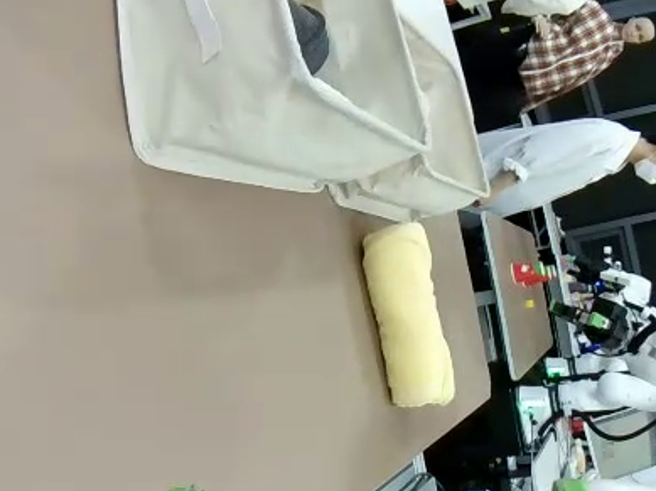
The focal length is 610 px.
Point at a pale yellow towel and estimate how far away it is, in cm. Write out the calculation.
Pixel: (395, 252)
Opposite edges: (390, 226), (424, 403)
Apparent size = √((424 − 390)² + (403 − 226)²) = 180 px
True size ≈ 20.4 cm
Depth = focal length × true size / apparent size = 610 × 20.4 / 180 = 69.1 cm
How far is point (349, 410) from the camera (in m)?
0.622
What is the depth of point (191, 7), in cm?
35.7
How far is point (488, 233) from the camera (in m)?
2.003
